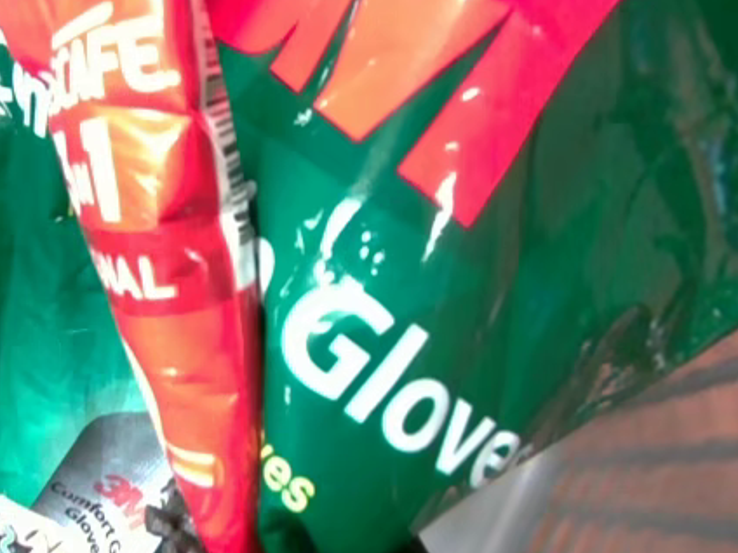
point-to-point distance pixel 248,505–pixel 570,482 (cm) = 31
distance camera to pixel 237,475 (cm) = 6
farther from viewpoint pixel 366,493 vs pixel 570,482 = pixel 570,482
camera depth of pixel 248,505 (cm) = 6
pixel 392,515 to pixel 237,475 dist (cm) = 2
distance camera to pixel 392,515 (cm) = 6
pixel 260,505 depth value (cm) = 6
